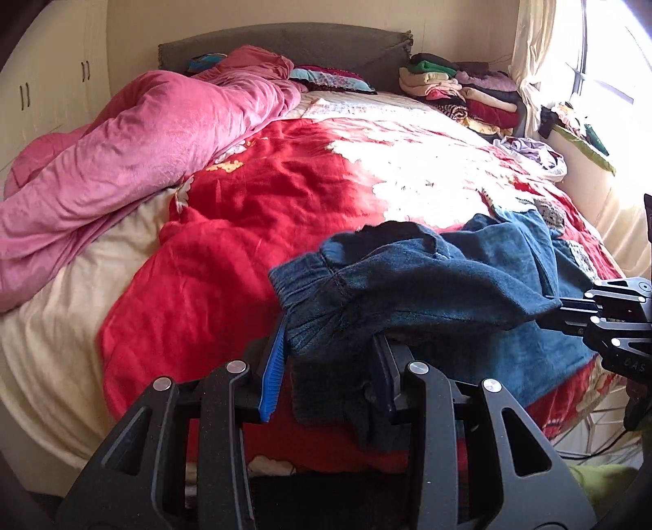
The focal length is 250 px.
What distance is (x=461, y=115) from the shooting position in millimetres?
1350

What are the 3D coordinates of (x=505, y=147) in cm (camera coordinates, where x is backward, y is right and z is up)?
(-128.7, 126.1, 78.9)

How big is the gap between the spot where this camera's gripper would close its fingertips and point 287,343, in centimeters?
3.0

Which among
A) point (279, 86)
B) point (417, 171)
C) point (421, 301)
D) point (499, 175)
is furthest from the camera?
point (279, 86)

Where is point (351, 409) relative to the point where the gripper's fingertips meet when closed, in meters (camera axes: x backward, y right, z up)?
(0.000, 0.016, -0.055)

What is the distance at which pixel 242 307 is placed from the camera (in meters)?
0.20

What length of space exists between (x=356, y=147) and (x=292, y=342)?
1.352ft

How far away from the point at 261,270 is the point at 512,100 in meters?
2.24

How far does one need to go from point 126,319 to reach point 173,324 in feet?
0.16

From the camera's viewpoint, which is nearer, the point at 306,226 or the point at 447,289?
the point at 447,289

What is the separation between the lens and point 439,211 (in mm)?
315

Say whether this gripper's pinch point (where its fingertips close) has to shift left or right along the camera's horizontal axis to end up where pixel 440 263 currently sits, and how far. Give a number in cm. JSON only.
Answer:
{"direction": "right", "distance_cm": 5.2}

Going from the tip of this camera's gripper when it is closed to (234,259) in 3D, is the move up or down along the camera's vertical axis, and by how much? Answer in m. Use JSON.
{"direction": "up", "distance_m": 0.036}

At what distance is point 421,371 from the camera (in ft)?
0.24

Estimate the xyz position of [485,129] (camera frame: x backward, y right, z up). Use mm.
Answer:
(-1403, 1187, 969)

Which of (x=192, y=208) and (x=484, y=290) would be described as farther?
(x=192, y=208)

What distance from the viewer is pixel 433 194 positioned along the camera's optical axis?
1.134ft

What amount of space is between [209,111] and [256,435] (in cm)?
47.2

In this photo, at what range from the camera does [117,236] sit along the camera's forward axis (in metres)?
0.28

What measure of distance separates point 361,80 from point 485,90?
960 mm

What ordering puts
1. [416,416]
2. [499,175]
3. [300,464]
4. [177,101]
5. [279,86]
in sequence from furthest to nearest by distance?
[279,86] → [499,175] → [177,101] → [300,464] → [416,416]

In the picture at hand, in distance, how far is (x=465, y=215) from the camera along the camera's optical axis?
31.7 centimetres

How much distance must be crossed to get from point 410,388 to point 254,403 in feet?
0.16

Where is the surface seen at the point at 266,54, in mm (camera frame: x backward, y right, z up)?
(-1157, -373, 1303)

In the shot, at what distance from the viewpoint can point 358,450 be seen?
0.13m

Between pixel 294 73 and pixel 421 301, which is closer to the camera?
pixel 421 301

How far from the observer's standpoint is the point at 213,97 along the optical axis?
367 millimetres
